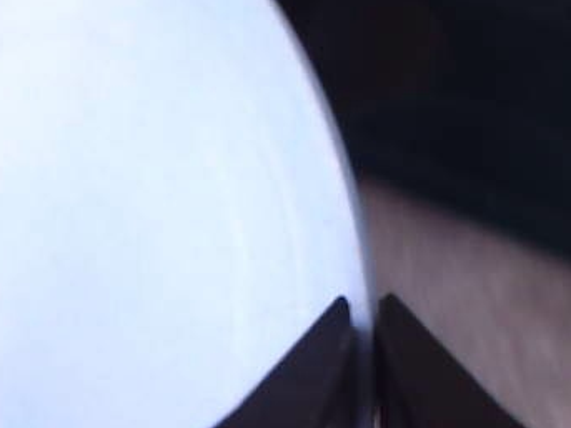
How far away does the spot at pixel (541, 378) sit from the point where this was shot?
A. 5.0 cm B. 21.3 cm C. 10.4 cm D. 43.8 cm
B

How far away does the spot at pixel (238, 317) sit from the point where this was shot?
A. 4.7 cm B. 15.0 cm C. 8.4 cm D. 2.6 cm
B

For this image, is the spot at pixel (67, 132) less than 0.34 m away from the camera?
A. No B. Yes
B

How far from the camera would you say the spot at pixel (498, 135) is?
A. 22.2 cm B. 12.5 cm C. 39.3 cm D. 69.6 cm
A

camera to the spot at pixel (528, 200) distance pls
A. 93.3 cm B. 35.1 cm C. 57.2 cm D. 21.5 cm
D

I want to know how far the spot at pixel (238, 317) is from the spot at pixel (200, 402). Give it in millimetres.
21 mm

